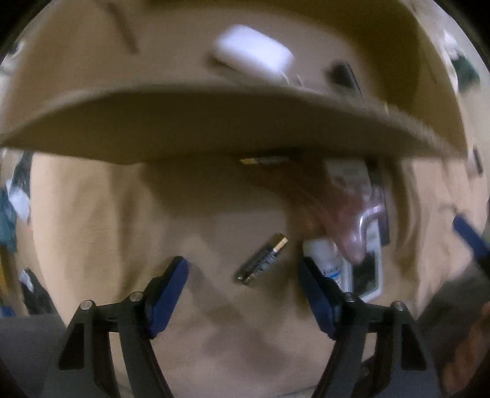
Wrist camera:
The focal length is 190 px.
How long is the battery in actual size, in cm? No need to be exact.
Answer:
about 4 centimeters
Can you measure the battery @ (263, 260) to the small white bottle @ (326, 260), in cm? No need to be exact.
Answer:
about 4 centimeters
